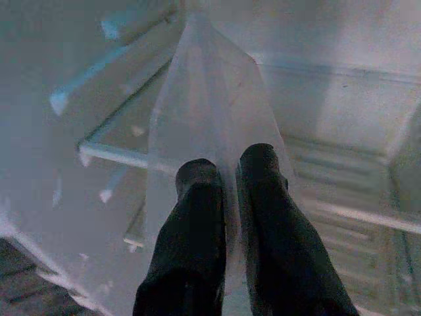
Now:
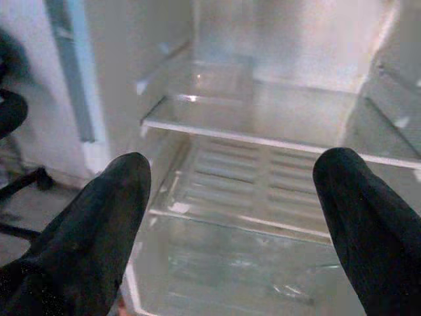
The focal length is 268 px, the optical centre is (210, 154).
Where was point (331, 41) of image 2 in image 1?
out of view
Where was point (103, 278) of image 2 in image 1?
on the gripper
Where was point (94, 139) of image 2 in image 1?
out of view
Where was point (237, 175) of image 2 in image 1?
hidden
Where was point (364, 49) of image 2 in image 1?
out of view
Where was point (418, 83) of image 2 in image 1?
out of view
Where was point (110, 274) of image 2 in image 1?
on the gripper
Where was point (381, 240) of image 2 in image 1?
on the gripper
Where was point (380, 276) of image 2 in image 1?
on the gripper
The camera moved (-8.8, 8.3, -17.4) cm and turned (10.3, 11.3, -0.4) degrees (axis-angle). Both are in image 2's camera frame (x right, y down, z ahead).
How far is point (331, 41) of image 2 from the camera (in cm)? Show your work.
Same point in image 1: out of view, so can't triangulate
Depth by eye ≈ 48.2 cm
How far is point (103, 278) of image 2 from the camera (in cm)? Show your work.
Same point in image 1: it moves with the camera, so can't triangulate
Depth by eye ≈ 6.5 cm
